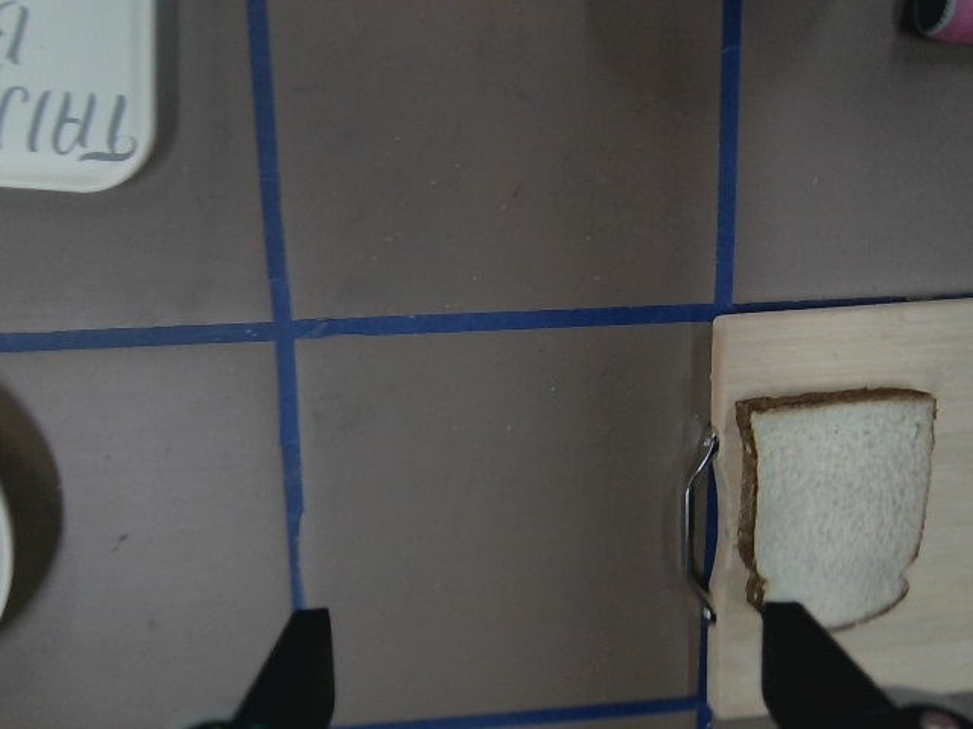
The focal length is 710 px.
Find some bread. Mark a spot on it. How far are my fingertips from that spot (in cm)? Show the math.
Where the fingertips would meet: at (541, 618), depth: about 16.0 cm
Bread: at (836, 462), depth: about 38.0 cm
Forward = object depth - fingertip depth = 38.0 - 16.0 = 22.0 cm
Right of the fingertips: about 17.5 cm
Down from the fingertips: about -0.5 cm
Total distance = sqrt(forward^2 + right^2 + down^2) = sqrt(22.0^2 + 17.5^2 + (-0.5)^2) = 28.1 cm
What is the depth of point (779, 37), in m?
0.363
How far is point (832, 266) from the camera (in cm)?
38.7
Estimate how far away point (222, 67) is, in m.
0.344
